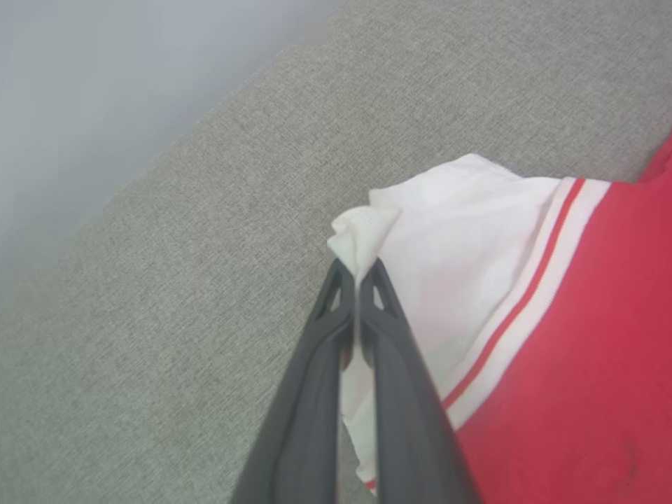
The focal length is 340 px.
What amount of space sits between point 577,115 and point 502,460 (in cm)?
17.1

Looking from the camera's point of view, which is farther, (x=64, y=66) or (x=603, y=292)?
(x=64, y=66)

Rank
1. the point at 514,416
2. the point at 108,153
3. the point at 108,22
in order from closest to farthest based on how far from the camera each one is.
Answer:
the point at 514,416
the point at 108,22
the point at 108,153

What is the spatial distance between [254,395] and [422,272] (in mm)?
96

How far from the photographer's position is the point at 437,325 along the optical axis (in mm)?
153

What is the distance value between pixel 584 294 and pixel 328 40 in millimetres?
209

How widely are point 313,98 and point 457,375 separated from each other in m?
0.171

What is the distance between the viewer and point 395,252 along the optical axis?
6.21 inches

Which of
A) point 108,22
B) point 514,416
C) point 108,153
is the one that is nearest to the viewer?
point 514,416

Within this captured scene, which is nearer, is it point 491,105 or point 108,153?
point 491,105

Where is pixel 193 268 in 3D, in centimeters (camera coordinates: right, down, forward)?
(-7.5, 0.8, 18.9)

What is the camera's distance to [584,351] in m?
0.138

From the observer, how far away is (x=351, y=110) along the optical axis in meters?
0.195

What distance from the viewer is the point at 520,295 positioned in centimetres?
14.6

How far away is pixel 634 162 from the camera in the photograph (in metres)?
0.153

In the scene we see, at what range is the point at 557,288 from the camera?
14.4cm

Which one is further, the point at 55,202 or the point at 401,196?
the point at 55,202

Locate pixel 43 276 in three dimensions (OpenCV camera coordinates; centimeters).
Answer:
(-17.3, 1.5, 21.4)

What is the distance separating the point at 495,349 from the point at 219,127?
199 mm

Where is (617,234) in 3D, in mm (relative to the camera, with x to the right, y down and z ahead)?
(131, -8, 145)

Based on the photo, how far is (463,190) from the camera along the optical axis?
0.164 metres

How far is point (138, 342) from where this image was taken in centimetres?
18.4

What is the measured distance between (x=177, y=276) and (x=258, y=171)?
0.071 metres
